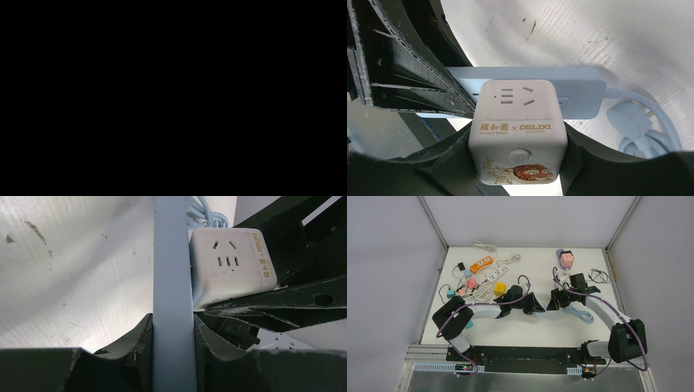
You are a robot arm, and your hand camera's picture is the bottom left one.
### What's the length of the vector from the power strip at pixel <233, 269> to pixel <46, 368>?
That's roughly 12.5 cm.

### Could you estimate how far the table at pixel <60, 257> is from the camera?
About 14.0 cm.

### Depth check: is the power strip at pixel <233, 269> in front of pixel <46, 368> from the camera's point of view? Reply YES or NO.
NO

